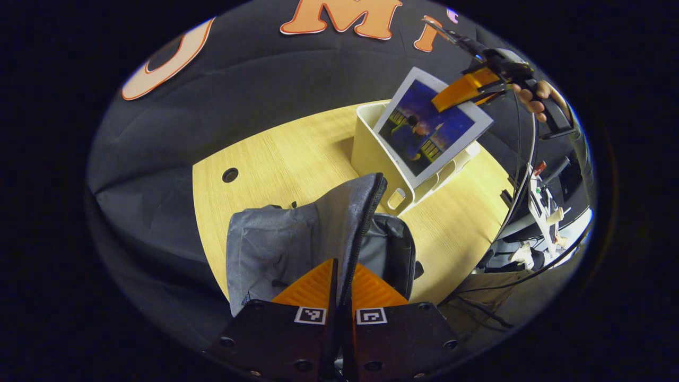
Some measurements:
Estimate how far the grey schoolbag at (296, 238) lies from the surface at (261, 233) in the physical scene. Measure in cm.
Roughly 8.0 cm in a straight line.

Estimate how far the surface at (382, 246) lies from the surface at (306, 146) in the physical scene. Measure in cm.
Roughly 39.8 cm in a straight line.

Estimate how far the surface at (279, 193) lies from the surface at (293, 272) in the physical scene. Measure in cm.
Roughly 22.8 cm in a straight line.

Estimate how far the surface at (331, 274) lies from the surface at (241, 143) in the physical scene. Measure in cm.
Roughly 58.2 cm in a straight line.

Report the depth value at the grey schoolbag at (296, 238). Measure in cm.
Its depth is about 33.9 cm.

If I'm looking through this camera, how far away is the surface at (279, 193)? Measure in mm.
424 mm or so.

